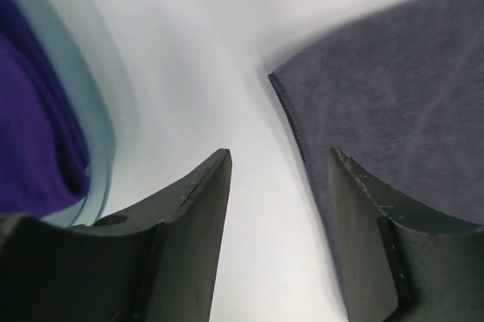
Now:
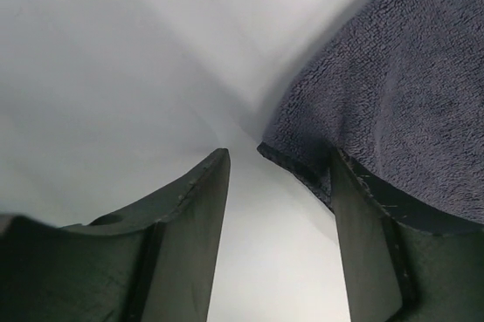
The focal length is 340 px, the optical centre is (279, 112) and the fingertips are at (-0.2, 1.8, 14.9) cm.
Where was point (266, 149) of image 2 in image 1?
[273, 78]
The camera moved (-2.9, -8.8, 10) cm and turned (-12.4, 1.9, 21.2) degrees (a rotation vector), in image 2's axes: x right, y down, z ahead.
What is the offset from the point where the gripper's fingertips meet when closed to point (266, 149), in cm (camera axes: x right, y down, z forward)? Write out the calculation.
In image 1: (273, 78)
Lens distortion: small
Without the rotation = (273, 78) rotated by (12.4, -1.9, -21.2) degrees = (235, 9)
Parallax in y = 9 - 149 = -140 px
Pixels from centre = 9 - 112 = -103 px
Depth = (focal length × move down - pixels from centre × move ahead) / parallax = (340 × (-8.8) - (-103) × 10) / (-140) = (-2992 - (-1030)) / (-140) = -1962 / (-140) = 14.0 cm
Right of the camera = (x - centre x) × depth / focal length = (266 - 279) × 14.0 / 340 = -0.5 cm
Down from the camera = (y - centre y) × depth / focal length = (149 - 112) × 14.0 / 340 = 1.5 cm
Offset = (right, down, depth) - fingertips = (-0.5, 1.5, 14.0) - (-0.2, 1.8, 14.9) = (-0.3, -0.3, -0.9) cm
Between the fingers? yes
